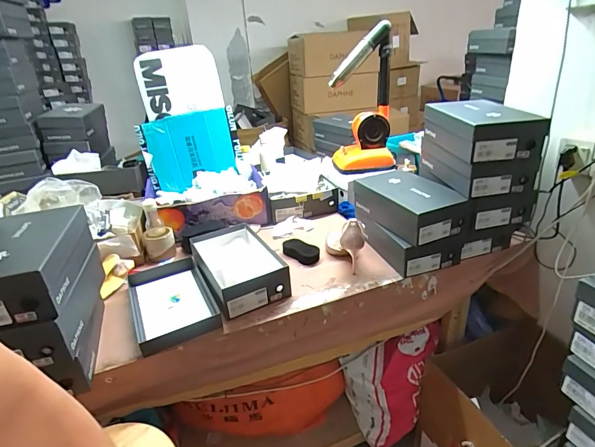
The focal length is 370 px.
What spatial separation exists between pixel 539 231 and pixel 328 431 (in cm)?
87.4

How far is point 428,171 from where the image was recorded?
45.56 inches

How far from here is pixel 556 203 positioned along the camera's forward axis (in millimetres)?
1024

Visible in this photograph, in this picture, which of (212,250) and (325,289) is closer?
(325,289)

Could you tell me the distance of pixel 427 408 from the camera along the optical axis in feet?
3.803

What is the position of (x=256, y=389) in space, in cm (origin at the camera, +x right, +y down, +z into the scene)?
(-11.2, 45.0, 101.4)

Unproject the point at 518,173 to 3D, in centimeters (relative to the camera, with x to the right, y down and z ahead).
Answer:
(55.0, -12.4, 93.1)

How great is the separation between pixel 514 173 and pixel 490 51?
1.078 meters

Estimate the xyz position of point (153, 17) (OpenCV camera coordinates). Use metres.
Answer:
(-0.928, -1.322, 2.405)

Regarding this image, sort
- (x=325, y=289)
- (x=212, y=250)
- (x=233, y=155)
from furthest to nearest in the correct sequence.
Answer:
(x=233, y=155) > (x=212, y=250) > (x=325, y=289)

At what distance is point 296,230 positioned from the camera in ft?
4.174

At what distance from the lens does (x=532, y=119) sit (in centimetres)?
86.9

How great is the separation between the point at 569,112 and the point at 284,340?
0.939 m

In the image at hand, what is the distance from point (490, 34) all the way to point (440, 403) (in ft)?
5.160

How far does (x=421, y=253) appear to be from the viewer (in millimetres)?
965

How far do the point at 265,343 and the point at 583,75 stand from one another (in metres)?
1.035

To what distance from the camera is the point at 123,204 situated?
49.22 inches

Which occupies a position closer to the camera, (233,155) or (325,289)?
(325,289)

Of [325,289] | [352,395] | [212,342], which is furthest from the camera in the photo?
[352,395]

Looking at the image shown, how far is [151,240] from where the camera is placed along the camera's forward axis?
112.2 cm

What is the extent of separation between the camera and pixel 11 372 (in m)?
0.312

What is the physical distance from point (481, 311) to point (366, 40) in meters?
1.037
